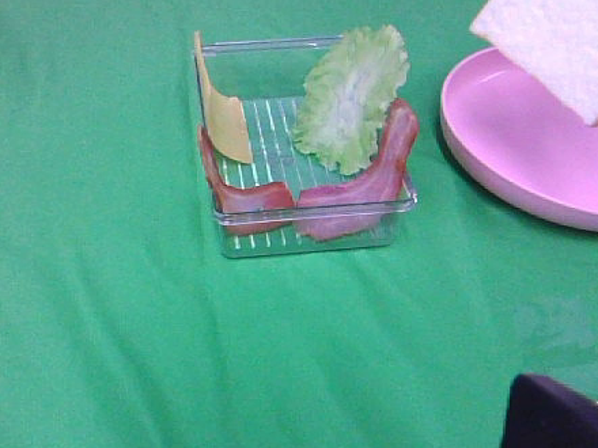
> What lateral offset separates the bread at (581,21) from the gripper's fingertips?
21.8cm right
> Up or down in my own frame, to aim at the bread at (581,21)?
up
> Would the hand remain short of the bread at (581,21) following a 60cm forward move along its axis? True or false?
false
